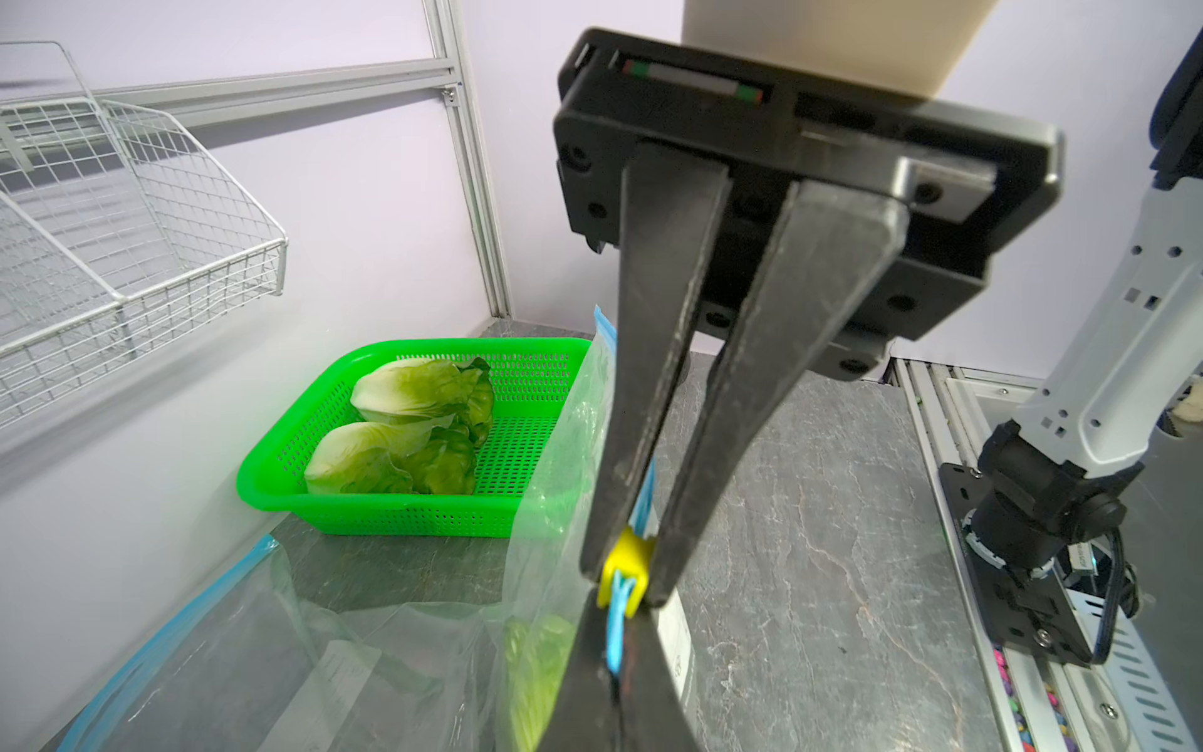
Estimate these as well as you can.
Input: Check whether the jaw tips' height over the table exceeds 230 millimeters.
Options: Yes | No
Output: Yes
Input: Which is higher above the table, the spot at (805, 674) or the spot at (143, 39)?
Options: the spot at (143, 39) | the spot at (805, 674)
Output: the spot at (143, 39)
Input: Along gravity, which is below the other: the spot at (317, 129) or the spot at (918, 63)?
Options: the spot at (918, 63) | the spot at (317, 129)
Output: the spot at (317, 129)
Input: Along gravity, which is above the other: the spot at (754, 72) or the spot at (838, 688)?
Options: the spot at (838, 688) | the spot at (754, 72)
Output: the spot at (754, 72)
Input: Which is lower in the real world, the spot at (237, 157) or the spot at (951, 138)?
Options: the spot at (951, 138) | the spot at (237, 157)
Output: the spot at (237, 157)
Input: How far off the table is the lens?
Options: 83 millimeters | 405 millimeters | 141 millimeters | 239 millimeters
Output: 405 millimeters
